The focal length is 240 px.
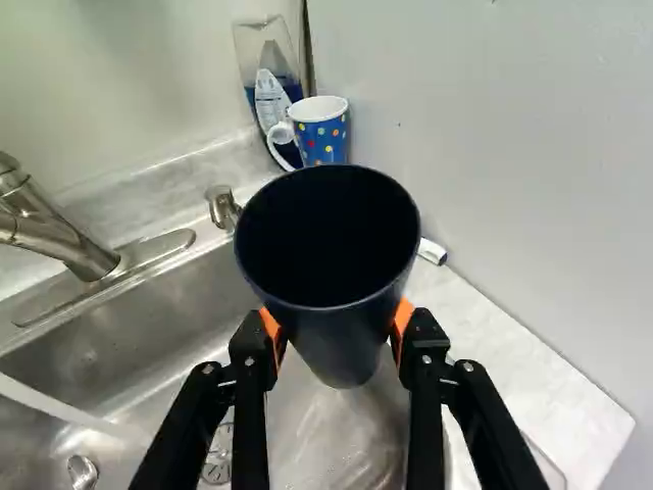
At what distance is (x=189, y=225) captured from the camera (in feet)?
1.38

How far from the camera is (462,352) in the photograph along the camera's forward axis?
26.3cm

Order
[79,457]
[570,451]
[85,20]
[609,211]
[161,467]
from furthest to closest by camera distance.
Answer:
[79,457]
[85,20]
[570,451]
[609,211]
[161,467]

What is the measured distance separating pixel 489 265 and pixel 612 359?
0.424 feet

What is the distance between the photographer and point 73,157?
341 millimetres

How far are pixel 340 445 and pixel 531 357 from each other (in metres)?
0.30

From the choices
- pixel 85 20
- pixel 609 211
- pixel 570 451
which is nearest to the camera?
pixel 609 211

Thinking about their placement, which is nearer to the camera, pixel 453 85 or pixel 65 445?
pixel 453 85

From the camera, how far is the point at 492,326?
276 millimetres

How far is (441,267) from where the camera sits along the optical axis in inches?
12.98

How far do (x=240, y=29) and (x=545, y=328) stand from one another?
1.774ft

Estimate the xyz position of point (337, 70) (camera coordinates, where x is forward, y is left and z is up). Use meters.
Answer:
(0.350, -0.001, 0.267)

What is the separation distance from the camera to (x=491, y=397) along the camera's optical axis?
104 mm

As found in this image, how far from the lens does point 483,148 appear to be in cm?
22.6

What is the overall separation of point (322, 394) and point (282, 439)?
0.09 metres

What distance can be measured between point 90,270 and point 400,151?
0.45 m

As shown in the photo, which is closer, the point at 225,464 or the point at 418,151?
the point at 418,151

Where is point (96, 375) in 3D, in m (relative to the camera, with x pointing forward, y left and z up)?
(0.378, 0.384, -0.191)

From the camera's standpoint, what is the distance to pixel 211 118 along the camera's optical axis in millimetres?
411

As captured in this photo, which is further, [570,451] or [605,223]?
[570,451]

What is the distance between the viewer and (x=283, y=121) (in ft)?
1.19

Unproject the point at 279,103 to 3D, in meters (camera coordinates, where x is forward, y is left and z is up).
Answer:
(0.373, 0.089, 0.234)

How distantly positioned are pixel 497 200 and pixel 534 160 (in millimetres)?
48
